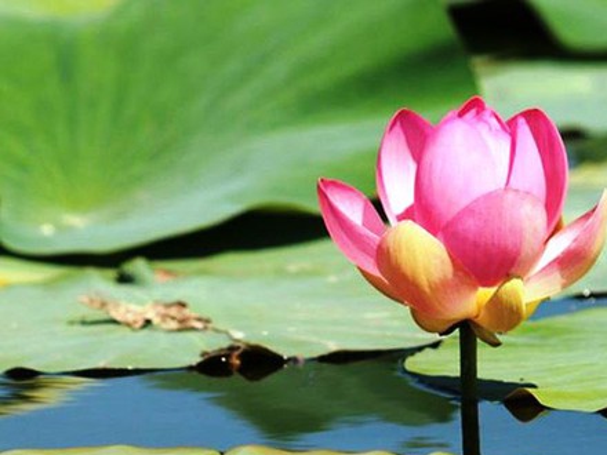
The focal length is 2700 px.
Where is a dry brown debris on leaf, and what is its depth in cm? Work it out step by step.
Pixel: (149, 313)
Edges: (80, 301), (210, 323)
Span in pixels = sqrt((210 - 80)^2 + (323 - 301)^2) = 132 px
Actual span ≈ 8.4 cm
Depth = focal length * actual span / span in pixels = 2700 * 8.4 / 132 = 171.8 cm
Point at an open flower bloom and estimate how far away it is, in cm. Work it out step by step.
Pixel: (468, 218)
Edges: (322, 213), (606, 224)
Span in pixels = sqrt((606 - 322)^2 + (224 - 213)^2) = 284 px
Actual span ≈ 15.0 cm
Depth = focal length * actual span / span in pixels = 2700 * 15.0 / 284 = 142.6 cm
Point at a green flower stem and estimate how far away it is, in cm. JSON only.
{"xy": [469, 392], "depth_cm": 150.0}
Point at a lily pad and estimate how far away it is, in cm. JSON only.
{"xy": [571, 359], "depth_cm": 161.3}
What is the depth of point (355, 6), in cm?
221.1
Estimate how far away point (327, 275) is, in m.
1.886
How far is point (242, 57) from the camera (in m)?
2.169
